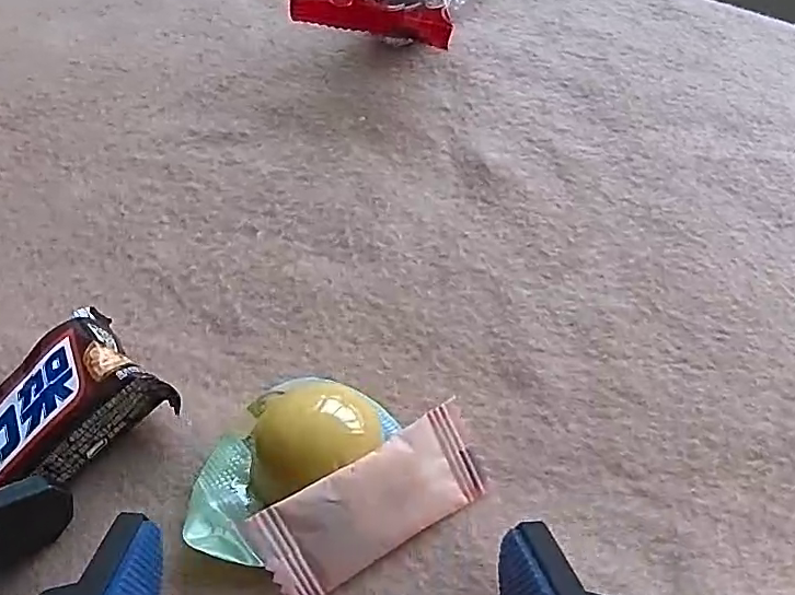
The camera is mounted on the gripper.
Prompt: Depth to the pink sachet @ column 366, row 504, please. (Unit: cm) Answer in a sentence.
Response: The z-distance from the camera to the pink sachet @ column 366, row 504 is 13.0cm.

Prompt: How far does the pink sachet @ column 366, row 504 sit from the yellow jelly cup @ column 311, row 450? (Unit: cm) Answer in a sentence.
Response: distance from the yellow jelly cup @ column 311, row 450 to the pink sachet @ column 366, row 504 is roughly 1.5cm

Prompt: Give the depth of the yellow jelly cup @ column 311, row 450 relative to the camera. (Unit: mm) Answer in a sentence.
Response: Measured from the camera, the yellow jelly cup @ column 311, row 450 is 132mm away.

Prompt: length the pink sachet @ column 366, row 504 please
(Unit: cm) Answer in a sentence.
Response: The longest side of the pink sachet @ column 366, row 504 is approximately 4.8cm.

